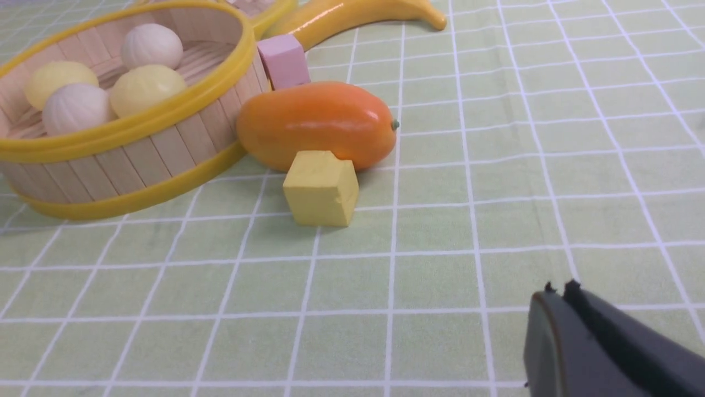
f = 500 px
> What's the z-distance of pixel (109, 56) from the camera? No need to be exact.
47 cm
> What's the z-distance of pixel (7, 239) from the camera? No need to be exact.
36 cm
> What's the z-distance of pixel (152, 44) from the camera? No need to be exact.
42 cm
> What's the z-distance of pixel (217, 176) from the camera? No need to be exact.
37 cm
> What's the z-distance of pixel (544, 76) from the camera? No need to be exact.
39 cm
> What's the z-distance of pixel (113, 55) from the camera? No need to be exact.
47 cm
